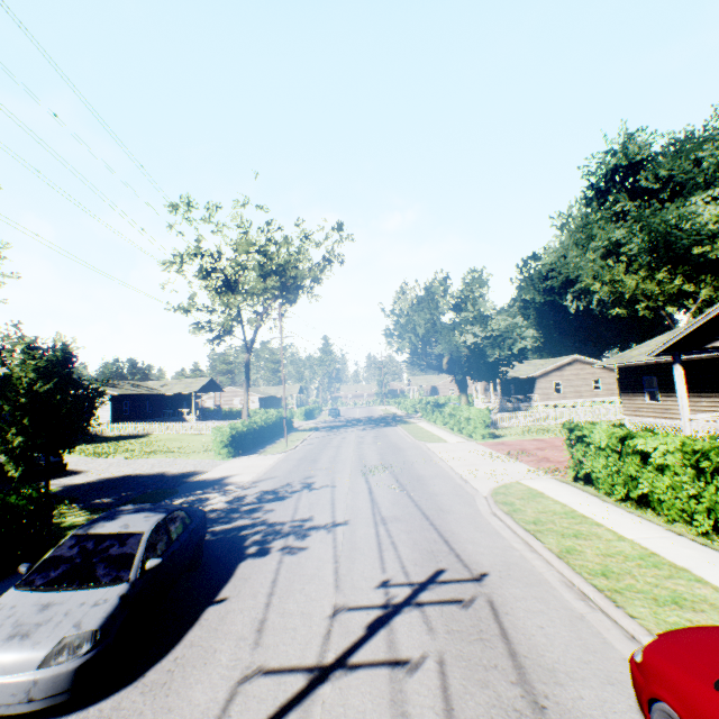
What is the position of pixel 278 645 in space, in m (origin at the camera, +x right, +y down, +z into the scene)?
(-1.24, 4.35, 5.47)

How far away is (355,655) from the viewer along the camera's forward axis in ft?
16.9

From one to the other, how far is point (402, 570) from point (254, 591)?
300 centimetres

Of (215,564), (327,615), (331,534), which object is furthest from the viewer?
(331,534)

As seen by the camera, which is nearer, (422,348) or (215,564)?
(215,564)

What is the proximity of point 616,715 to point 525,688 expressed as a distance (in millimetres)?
922

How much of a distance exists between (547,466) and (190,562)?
14170 millimetres

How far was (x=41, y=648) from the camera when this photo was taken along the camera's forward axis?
4484mm

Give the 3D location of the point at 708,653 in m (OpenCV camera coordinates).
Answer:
(3.31, 2.79, 3.42)

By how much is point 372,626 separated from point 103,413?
153ft

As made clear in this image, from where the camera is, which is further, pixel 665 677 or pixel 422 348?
pixel 422 348

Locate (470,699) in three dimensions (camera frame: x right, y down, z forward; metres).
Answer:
(1.32, 4.06, 4.30)

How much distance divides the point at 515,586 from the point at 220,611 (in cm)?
537

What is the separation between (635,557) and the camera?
715cm

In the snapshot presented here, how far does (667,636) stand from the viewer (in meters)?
3.83

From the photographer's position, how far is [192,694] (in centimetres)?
465

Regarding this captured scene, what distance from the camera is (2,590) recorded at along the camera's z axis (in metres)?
7.64

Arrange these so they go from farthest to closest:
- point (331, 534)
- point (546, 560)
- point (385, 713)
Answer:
point (331, 534)
point (546, 560)
point (385, 713)

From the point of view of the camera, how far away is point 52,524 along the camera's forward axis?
10.2 m

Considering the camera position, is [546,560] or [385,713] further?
[546,560]

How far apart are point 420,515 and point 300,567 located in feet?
13.7

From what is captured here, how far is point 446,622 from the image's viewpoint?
5723mm

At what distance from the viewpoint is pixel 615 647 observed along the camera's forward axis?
4.98 meters
